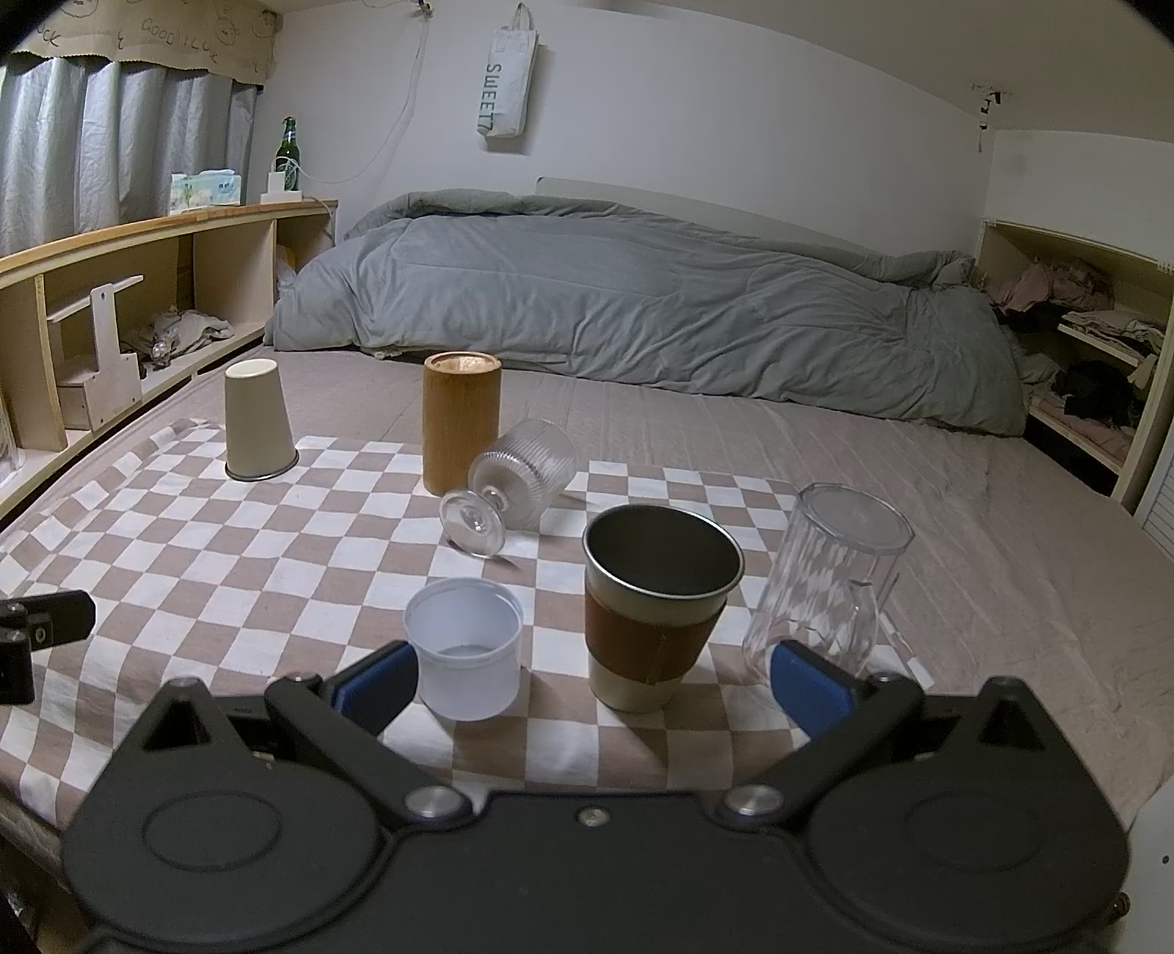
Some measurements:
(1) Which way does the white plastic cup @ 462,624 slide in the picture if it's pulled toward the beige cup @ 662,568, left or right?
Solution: Right.
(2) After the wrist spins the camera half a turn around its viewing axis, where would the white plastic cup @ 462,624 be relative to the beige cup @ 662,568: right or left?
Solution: Right.
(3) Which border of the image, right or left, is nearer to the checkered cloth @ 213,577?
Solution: Left.
